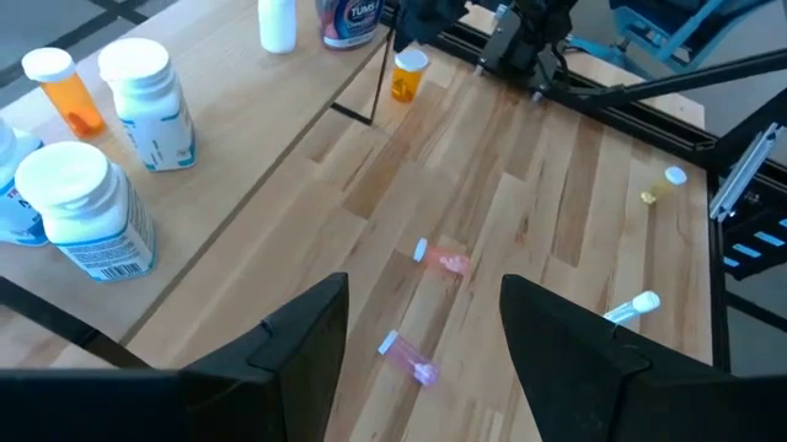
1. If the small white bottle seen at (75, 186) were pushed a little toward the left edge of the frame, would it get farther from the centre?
Yes
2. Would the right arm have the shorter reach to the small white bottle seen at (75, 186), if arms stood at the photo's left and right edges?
No
